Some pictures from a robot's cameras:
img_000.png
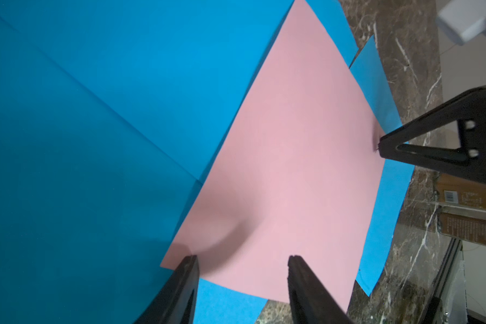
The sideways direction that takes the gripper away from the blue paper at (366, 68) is left.
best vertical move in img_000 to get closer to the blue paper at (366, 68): up
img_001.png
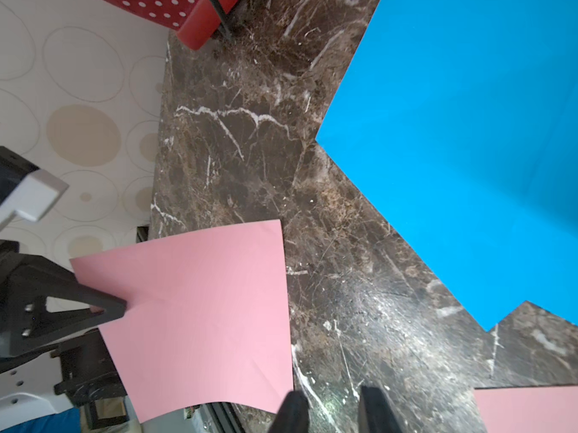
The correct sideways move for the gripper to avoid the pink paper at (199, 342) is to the right.
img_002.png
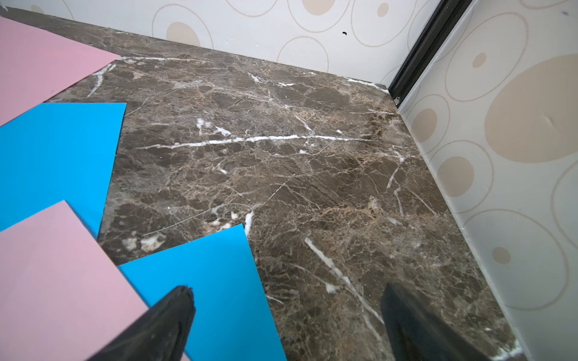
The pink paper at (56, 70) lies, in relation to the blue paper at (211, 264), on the left side of it in the image.
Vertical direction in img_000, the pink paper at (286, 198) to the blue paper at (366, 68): up.
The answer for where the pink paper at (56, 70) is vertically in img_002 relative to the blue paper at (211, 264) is up.
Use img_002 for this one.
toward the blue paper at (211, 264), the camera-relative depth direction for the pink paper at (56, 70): closer
